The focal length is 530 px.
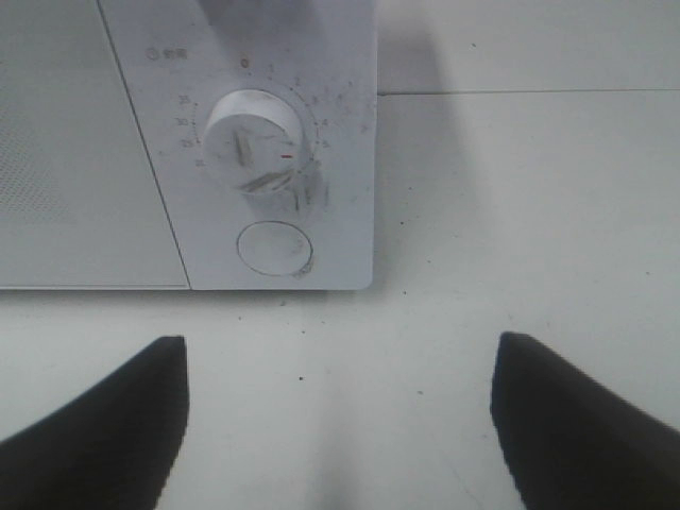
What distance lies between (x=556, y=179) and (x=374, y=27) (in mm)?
238

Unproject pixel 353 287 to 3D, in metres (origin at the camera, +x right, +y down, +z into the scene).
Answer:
(0.007, 0.027, 0.272)

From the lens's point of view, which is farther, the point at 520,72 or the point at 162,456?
the point at 520,72

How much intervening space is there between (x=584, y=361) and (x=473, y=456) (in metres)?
0.078

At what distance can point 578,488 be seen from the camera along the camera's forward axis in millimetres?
85

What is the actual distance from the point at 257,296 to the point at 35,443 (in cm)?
21.9

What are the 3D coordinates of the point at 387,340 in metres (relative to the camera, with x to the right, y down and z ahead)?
(0.024, 0.054, 0.270)

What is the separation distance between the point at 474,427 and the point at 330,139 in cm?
13.9

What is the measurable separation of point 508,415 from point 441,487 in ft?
0.393

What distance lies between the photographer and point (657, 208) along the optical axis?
1.140ft

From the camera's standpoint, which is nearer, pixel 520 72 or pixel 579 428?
pixel 579 428

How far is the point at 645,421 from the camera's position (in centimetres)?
8.2

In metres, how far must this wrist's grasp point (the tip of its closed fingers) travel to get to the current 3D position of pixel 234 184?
0.110

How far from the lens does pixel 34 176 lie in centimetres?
23.2

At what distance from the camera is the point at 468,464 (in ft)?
0.725

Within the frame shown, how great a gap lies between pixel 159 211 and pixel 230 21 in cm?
9.6

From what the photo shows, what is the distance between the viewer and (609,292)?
29.3 centimetres

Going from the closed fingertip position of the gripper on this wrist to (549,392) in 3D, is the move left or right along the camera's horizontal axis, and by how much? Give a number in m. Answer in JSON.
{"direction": "right", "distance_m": 0.037}

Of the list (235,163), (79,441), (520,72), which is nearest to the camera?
(79,441)

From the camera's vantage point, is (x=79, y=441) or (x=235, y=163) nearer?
(x=79, y=441)

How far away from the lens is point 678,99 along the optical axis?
0.463m

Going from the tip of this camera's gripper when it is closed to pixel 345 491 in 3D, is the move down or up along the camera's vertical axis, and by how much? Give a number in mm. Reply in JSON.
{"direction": "down", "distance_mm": 72}

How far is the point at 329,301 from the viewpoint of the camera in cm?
29.0

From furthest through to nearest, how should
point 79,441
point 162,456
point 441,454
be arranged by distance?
point 441,454 > point 162,456 > point 79,441

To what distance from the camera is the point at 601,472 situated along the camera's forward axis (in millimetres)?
78

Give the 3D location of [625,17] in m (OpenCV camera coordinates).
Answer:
(0.326, -0.248, 0.612)

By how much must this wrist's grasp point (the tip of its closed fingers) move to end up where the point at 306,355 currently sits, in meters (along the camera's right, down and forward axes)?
(-0.017, 0.029, 0.143)
